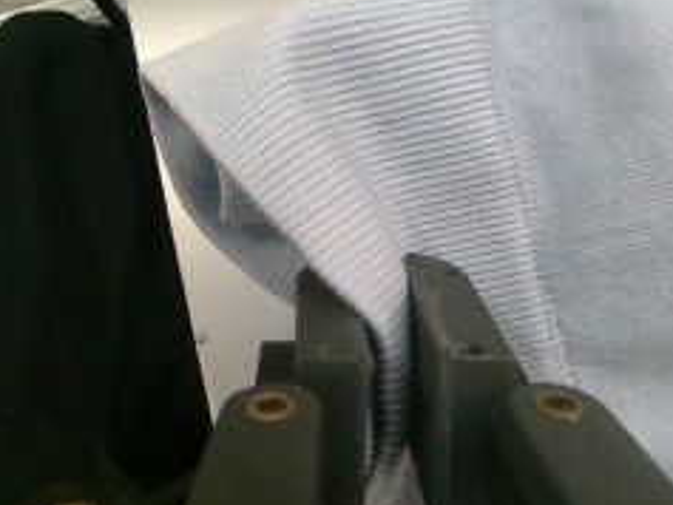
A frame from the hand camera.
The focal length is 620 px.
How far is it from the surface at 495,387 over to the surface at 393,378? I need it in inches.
0.8 in or so.

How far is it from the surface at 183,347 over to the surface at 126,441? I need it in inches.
1.7 in or so.

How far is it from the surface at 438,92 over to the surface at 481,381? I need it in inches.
1.9 in or so.

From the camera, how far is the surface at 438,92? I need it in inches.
Depth: 4.0 in.

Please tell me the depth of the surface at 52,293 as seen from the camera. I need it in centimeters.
Somewhere near 24.8 cm.

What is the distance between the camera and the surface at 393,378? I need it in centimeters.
Looks like 9.2 cm.

